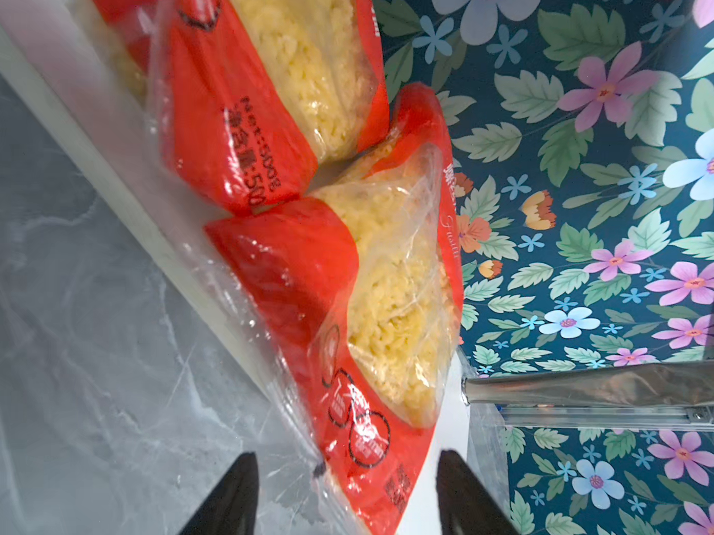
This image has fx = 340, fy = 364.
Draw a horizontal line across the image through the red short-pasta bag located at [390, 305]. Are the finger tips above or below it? The finger tips appear below the red short-pasta bag located at [390, 305] in the image.
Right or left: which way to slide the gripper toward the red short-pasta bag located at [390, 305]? That's right.
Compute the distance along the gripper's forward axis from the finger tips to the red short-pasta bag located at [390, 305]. Around 8.6cm to go.
